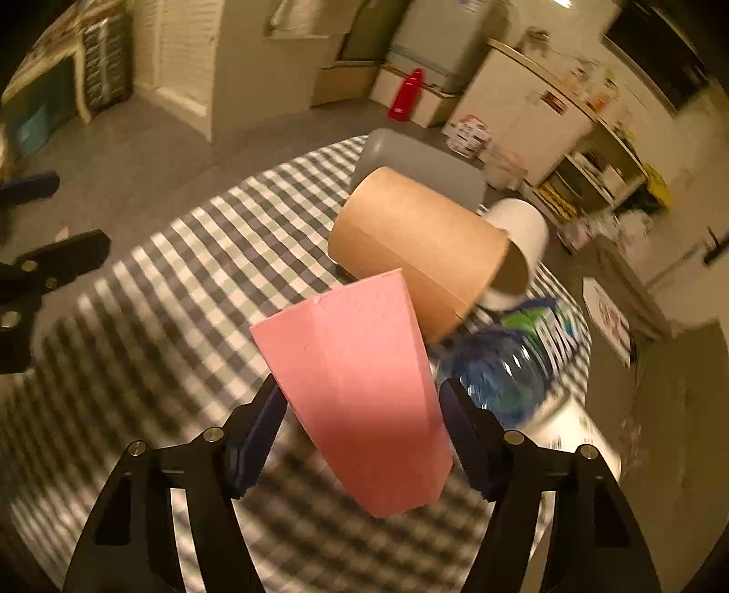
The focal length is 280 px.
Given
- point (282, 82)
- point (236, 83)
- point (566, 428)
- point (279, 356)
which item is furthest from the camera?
point (282, 82)

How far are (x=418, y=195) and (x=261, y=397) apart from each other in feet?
0.411

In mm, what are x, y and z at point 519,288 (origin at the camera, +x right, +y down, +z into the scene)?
(120, -13, 195)

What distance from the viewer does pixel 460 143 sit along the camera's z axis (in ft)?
4.714

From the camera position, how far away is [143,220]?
669mm

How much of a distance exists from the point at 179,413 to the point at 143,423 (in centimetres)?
2.5

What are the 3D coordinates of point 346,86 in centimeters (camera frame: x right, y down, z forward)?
(-10.9, -133.1, 132.1)

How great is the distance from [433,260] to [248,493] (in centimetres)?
15.3

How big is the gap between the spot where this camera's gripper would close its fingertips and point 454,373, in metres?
0.059

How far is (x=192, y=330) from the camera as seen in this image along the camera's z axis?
14.2cm

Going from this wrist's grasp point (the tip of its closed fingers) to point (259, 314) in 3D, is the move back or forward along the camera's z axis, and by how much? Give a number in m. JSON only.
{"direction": "forward", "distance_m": 0.032}

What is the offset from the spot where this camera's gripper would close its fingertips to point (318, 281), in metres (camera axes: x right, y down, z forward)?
(-0.032, -0.053, 0.057)

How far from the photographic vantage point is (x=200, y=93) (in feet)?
2.557

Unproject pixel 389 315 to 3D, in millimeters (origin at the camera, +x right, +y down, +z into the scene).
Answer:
(8, 3, 92)

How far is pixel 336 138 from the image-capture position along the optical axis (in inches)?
45.26

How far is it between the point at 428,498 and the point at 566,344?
0.127 metres

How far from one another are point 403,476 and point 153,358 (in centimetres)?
14.6

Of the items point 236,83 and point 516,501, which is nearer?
point 516,501

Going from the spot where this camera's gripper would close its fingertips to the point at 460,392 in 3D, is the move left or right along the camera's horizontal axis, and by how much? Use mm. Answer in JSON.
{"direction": "right", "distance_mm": 35}

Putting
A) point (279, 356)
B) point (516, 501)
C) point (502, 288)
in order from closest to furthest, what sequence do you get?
point (516, 501) → point (279, 356) → point (502, 288)

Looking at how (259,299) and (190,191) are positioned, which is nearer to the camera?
(259,299)

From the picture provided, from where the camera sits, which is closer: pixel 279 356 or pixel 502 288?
pixel 279 356

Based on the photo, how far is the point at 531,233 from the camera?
19.5 centimetres

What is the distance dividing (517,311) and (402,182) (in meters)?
0.110

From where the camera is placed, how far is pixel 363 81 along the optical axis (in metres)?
1.383

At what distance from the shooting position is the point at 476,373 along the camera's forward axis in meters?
0.146

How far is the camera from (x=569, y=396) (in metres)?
0.153
